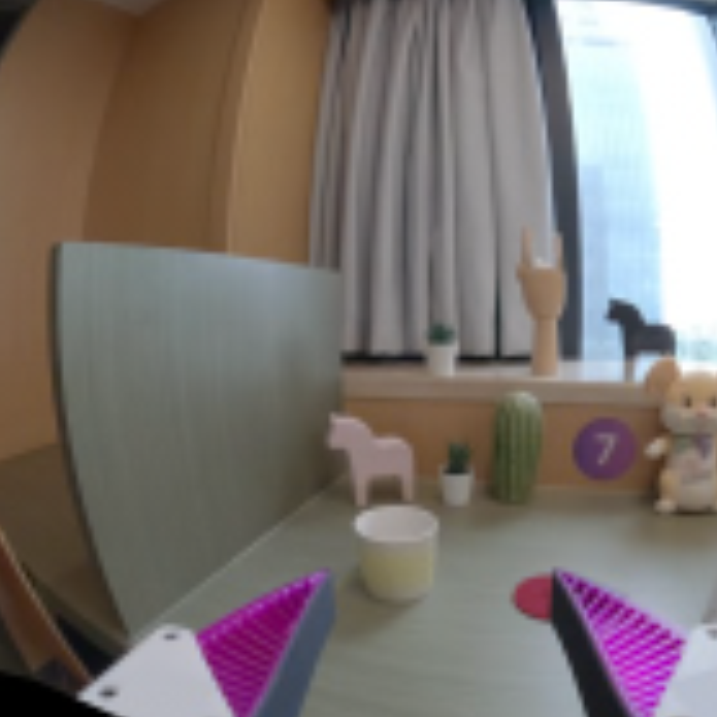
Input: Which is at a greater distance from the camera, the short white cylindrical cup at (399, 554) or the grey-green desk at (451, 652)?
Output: The short white cylindrical cup.
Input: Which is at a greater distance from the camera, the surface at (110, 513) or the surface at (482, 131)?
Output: The surface at (482, 131).
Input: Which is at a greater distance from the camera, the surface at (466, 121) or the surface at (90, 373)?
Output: The surface at (466, 121).
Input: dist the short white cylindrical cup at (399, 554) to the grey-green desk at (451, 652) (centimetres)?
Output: 11.7 cm.
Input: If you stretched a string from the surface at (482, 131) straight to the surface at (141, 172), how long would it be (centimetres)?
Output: 94.0 cm.
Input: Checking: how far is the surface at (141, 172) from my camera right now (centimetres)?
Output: 110.5 cm.
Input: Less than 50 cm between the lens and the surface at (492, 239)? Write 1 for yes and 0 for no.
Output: 0
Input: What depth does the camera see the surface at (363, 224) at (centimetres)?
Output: 112.8 cm.
